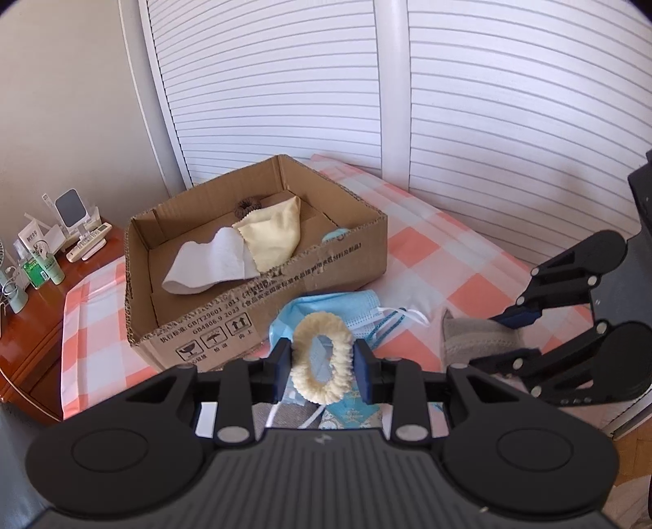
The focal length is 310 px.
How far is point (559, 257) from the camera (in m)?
0.180
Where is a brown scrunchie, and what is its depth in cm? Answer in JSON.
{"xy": [247, 206], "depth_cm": 43.9}
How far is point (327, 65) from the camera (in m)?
0.454
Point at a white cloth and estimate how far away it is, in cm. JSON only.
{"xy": [208, 261], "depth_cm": 33.2}
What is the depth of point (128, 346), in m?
0.290
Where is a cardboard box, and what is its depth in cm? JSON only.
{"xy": [261, 309], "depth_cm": 24.9}
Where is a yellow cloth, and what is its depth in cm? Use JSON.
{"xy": [273, 234], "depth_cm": 35.9}
